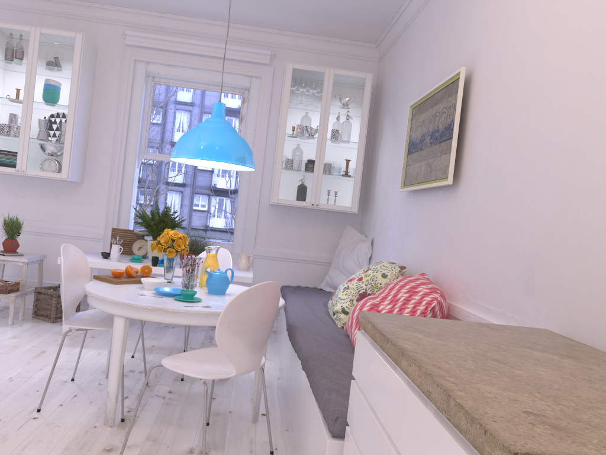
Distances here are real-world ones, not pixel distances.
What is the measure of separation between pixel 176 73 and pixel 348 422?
428cm

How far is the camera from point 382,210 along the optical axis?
447 centimetres

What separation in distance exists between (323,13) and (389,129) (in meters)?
1.17

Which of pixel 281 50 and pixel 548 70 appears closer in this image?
pixel 548 70

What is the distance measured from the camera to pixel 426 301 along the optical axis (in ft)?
8.42

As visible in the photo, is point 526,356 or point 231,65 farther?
point 231,65

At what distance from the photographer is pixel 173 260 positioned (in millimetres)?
3268

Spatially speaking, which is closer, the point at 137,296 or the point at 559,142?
the point at 559,142

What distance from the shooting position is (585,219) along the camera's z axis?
172 centimetres

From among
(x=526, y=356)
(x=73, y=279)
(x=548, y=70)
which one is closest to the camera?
(x=526, y=356)

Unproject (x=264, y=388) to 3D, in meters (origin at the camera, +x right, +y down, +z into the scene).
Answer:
(-0.18, 0.76, 2.48)

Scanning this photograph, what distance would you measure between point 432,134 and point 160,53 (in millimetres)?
3097

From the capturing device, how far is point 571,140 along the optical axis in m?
1.84

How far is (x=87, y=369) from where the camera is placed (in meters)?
3.41

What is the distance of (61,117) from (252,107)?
1.75 m

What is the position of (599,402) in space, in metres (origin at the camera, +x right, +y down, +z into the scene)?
(0.55, 0.33, 0.98)

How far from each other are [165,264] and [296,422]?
126cm

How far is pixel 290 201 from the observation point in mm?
4841

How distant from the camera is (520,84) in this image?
2.27m

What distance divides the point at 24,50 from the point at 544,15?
4.27m

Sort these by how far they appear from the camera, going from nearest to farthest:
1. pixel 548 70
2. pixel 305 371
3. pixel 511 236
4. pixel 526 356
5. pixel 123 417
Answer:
pixel 526 356, pixel 548 70, pixel 511 236, pixel 305 371, pixel 123 417

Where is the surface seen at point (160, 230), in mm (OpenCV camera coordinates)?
(-1240, 23, 4553)

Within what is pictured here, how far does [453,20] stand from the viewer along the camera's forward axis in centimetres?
321
